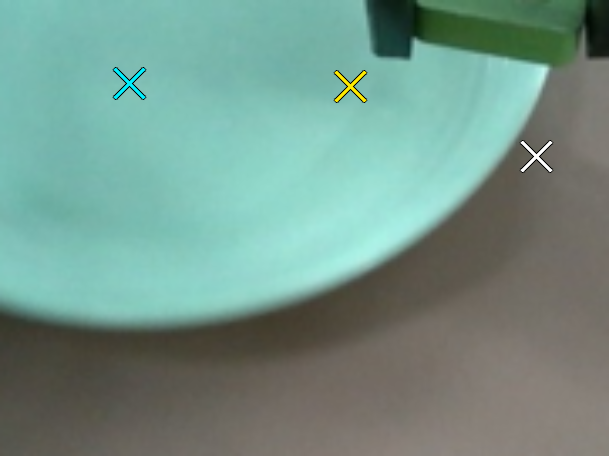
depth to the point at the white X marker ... 9 in
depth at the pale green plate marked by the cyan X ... 10 in
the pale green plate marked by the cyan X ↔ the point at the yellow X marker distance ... 2 in
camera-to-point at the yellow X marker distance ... 9 in
